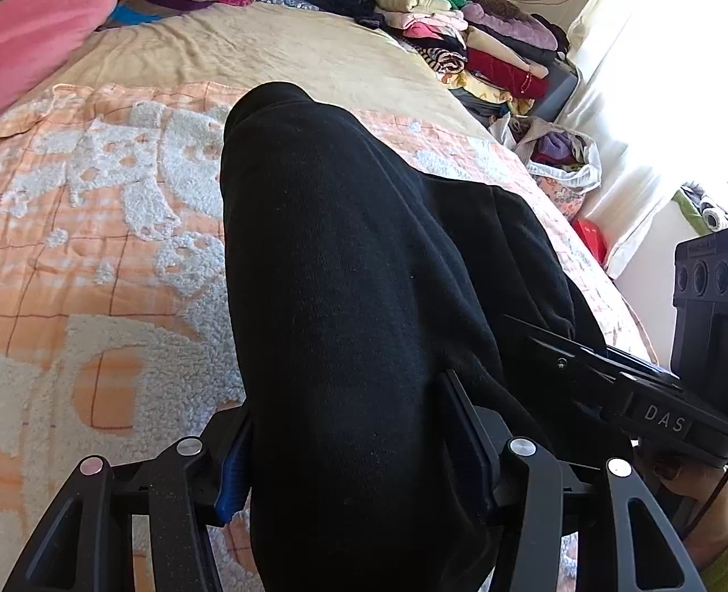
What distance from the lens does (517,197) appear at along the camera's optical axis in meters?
0.189

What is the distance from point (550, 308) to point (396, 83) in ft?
2.459

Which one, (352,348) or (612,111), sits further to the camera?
(612,111)

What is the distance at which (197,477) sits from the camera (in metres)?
0.065

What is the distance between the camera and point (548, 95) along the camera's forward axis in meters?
1.379

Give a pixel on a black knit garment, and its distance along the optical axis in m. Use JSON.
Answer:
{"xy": [354, 296], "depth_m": 0.102}

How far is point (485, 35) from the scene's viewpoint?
3.919 ft

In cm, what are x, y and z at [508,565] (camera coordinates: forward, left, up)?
(4.4, -2.6, -4.7)

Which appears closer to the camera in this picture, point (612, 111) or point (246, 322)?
point (246, 322)

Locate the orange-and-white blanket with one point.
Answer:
(43, 251)

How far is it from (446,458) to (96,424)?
18.6 cm

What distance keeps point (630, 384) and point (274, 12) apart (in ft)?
4.597

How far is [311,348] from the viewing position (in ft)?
0.296

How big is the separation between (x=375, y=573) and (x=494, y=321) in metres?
0.112

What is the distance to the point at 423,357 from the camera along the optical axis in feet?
0.361

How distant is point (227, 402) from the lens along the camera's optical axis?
19.0 centimetres

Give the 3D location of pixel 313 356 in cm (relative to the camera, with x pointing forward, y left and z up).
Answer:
(8.9, 1.3, -1.6)

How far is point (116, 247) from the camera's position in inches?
8.47

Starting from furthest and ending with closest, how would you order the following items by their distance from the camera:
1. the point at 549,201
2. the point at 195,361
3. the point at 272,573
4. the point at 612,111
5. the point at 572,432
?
1. the point at 612,111
2. the point at 549,201
3. the point at 195,361
4. the point at 572,432
5. the point at 272,573
